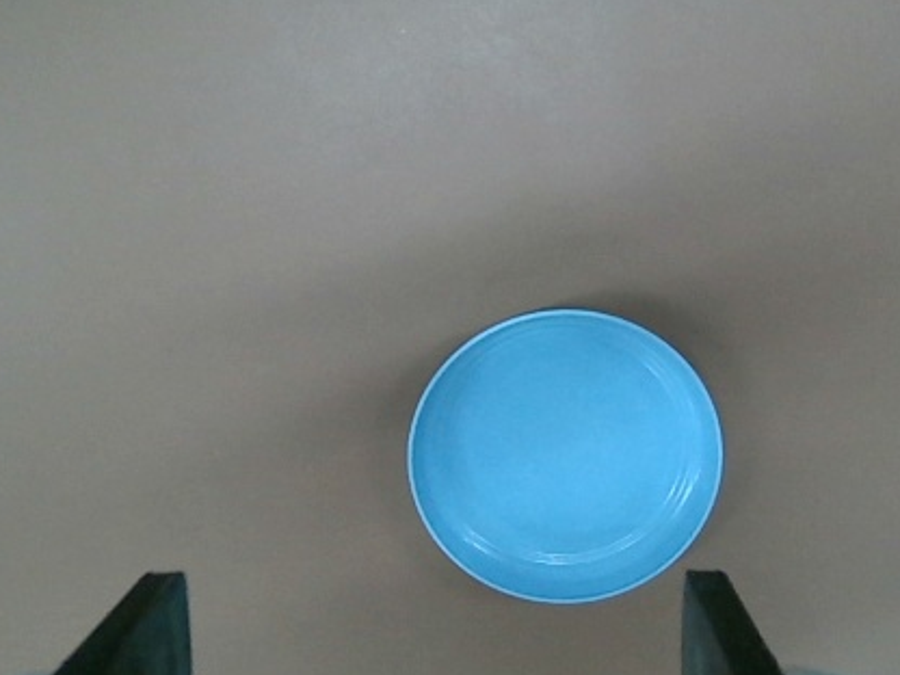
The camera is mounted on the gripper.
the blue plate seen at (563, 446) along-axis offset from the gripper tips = 0.372 meters
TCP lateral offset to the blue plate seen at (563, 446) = right by 0.056 meters
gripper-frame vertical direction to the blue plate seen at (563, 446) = down
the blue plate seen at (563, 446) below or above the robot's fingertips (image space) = above
